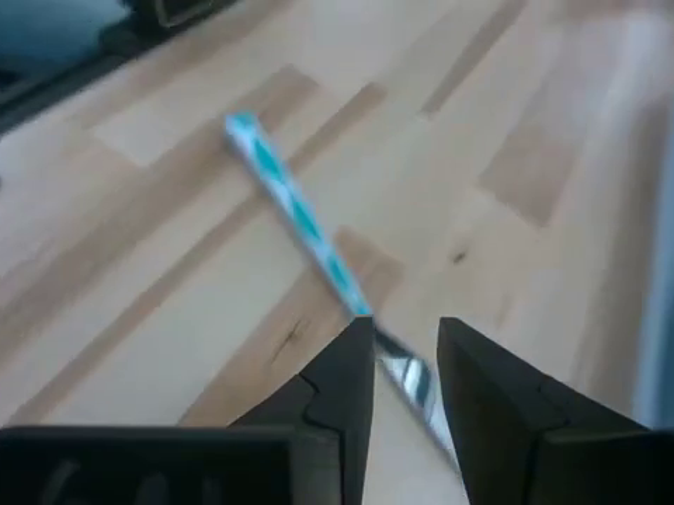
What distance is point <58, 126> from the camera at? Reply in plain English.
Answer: Its depth is about 21.5 centimeters.
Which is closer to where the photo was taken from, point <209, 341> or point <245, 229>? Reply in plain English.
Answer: That would be point <209, 341>.
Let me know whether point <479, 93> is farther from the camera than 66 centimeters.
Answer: no
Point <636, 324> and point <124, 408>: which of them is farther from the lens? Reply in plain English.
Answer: I'd go with point <636, 324>.
